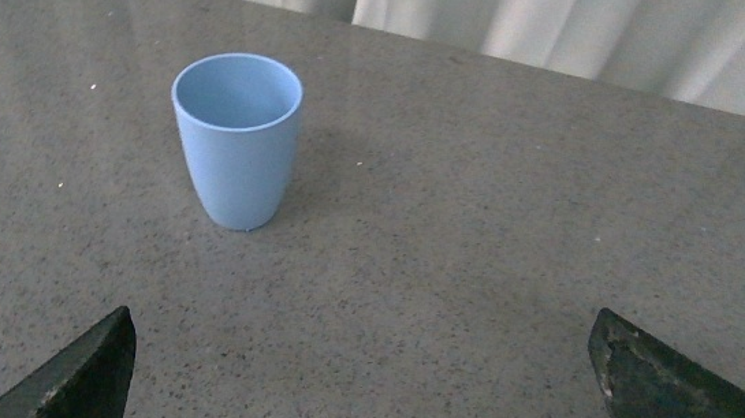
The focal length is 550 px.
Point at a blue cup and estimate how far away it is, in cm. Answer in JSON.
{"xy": [235, 101], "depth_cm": 37.4}
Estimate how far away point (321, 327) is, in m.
0.340
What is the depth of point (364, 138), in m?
0.469
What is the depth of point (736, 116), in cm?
53.5
